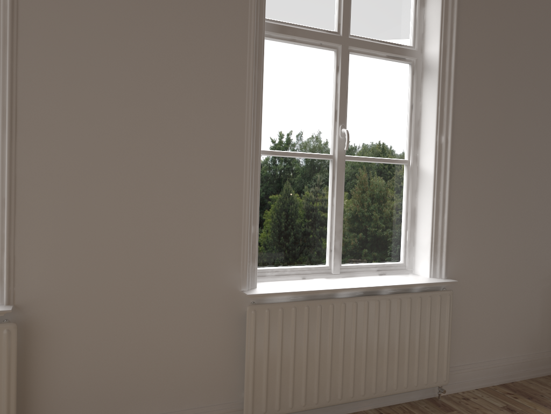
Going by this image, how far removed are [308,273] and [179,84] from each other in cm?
117

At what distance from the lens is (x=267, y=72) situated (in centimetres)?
244

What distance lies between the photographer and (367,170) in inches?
107

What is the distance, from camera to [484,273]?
9.31ft

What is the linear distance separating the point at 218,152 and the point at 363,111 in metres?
0.97

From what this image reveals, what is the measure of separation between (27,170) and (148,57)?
0.66 m

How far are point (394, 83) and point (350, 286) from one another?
122cm

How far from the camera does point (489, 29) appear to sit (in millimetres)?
2762

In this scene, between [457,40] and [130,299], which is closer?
[130,299]

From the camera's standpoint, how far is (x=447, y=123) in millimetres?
2674

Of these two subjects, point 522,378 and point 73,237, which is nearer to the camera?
point 73,237

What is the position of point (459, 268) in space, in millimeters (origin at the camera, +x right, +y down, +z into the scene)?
(1061, 356, 2754)

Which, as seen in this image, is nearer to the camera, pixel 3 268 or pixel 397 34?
pixel 3 268

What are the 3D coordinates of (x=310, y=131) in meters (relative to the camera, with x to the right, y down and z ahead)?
(0.19, -0.40, 2.55)

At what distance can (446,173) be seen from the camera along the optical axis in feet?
8.82

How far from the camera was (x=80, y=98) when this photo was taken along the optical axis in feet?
6.21

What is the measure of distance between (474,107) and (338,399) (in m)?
1.78

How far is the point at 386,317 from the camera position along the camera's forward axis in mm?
2461

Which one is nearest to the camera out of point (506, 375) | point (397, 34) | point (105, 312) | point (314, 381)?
point (105, 312)

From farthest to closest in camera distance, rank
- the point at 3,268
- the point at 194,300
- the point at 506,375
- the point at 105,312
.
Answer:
the point at 506,375
the point at 194,300
the point at 105,312
the point at 3,268

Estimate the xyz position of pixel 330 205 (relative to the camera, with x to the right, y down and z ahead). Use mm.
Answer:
(299, -7, 2610)

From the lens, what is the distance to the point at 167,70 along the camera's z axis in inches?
79.8

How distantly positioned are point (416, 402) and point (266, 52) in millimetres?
2036
